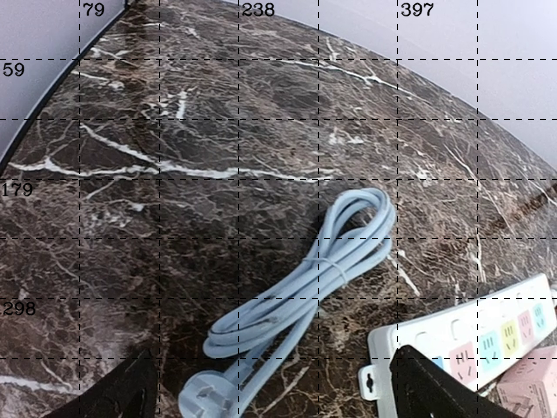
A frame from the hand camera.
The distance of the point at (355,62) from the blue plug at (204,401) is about 43.0cm.
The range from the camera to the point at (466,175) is 34.4cm.
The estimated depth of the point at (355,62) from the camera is 38.2cm.
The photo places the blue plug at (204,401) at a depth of 13.9cm.
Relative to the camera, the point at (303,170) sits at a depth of 25.8cm.
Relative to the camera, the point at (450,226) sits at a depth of 28.7cm.
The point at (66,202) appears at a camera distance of 18.4cm.
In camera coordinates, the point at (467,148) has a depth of 37.8cm.
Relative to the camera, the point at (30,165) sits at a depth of 18.5cm.
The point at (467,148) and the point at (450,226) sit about 17.6cm from each other.
